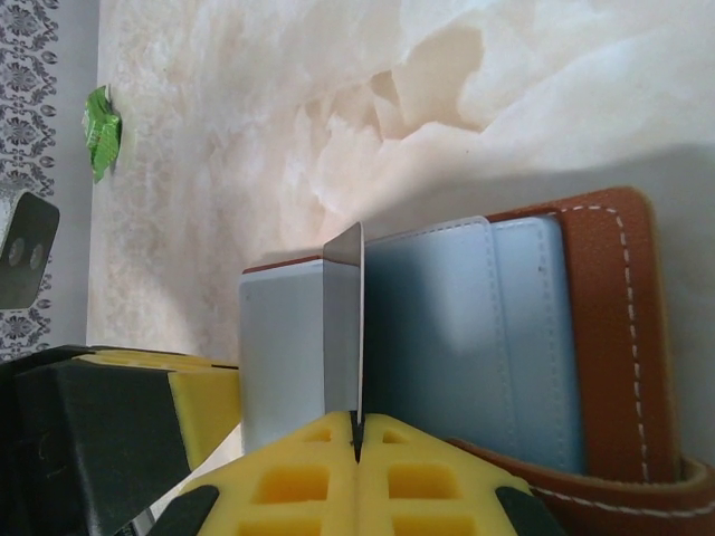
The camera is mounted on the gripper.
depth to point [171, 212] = 28.2 cm
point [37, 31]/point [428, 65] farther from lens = Point [37, 31]
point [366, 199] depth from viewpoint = 13.5 cm
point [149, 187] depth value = 32.4 cm
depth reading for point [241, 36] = 20.3 cm
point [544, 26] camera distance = 9.1 cm
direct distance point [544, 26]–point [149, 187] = 30.3 cm
